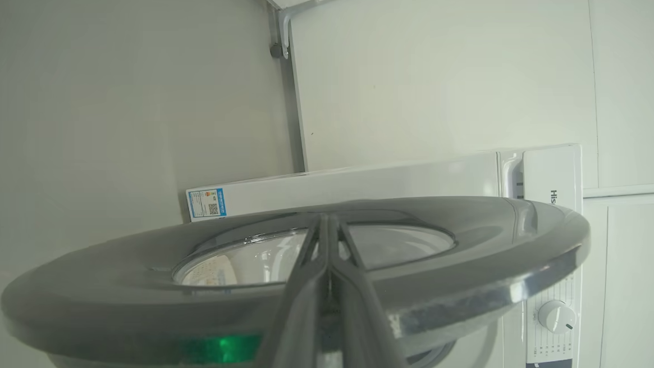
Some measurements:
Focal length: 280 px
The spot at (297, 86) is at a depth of 101.5 cm.
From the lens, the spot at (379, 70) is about 92.9 cm away.
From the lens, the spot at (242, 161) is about 83.4 cm away.
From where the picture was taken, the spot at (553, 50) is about 78.8 cm away.
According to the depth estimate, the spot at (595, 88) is 77.6 cm from the camera.
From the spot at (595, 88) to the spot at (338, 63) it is 77.0 cm.
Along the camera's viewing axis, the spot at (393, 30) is 89.7 cm out.
